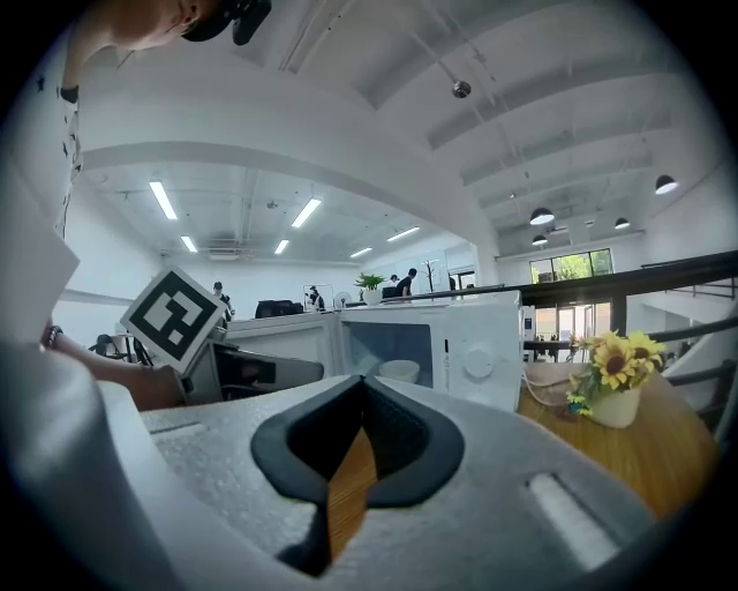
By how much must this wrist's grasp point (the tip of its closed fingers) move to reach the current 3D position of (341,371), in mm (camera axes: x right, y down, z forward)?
(-67, 174, 389)

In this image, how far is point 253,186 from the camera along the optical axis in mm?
2742

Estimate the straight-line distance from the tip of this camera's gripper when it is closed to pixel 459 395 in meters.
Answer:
0.211

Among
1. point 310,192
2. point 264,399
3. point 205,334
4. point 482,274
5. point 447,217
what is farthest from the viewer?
point 482,274

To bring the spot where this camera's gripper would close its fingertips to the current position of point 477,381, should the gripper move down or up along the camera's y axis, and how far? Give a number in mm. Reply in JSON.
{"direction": "down", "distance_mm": 66}

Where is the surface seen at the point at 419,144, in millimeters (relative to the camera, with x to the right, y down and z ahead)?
(911, -2602, 2421)

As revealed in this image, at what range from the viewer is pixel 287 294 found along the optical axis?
5.222 meters

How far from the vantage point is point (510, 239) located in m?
4.801

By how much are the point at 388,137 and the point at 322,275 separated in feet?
14.450

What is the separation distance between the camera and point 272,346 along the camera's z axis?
15.85 inches

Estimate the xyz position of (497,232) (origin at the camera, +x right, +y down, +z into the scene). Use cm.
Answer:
(457.9, -218.1, 510.3)

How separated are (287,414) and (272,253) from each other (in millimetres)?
6066

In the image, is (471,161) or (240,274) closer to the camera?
(471,161)

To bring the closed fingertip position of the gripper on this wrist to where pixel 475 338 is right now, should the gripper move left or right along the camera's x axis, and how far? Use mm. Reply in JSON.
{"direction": "right", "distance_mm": 151}

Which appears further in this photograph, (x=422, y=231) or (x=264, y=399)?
(x=422, y=231)

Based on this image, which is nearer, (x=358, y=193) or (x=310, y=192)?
(x=358, y=193)

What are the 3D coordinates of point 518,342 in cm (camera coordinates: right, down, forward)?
(18.2, 5.7, 16.7)

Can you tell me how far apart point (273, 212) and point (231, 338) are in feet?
14.546

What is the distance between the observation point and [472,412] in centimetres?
6.1

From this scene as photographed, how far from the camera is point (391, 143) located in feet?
6.348

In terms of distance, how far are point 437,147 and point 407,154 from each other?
1.002 meters

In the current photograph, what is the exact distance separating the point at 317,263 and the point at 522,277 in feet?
22.160

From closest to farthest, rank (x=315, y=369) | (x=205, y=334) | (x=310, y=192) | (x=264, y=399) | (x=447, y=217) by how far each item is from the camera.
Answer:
(x=264, y=399) → (x=205, y=334) → (x=315, y=369) → (x=447, y=217) → (x=310, y=192)

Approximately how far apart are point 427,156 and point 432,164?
0.183 metres

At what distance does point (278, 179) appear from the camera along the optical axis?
2772mm

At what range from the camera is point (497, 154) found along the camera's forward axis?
8.214 feet

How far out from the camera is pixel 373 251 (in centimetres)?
593.3
